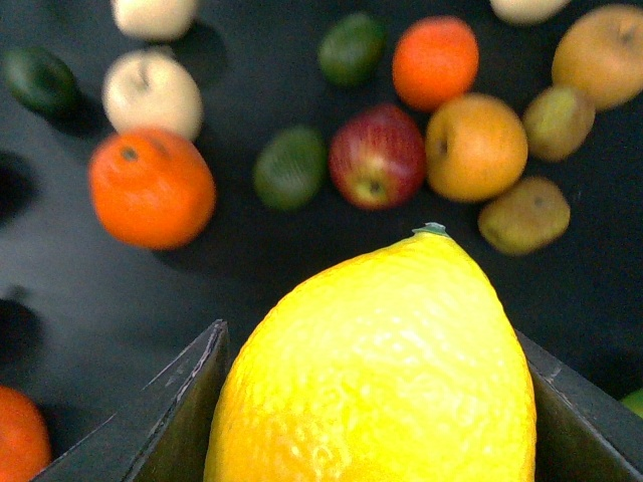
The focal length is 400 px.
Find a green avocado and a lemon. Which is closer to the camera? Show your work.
Green avocado: at (38, 79), depth ~ 36.2 cm
Lemon: at (385, 372), depth ~ 6.5 cm
Depths: 6.5 < 36.2
Closer: lemon
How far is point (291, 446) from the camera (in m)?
0.063
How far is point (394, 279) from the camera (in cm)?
7.4
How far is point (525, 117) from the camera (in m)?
0.364
